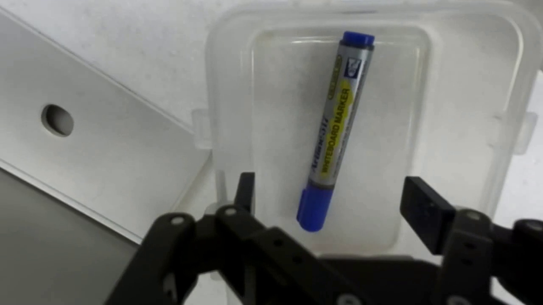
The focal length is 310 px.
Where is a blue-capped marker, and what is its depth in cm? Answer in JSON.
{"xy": [335, 126], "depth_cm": 18.0}
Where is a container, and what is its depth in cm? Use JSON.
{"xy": [382, 126], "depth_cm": 20.0}
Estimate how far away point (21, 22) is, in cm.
17.4
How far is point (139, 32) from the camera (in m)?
0.19
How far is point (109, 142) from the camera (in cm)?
19.7
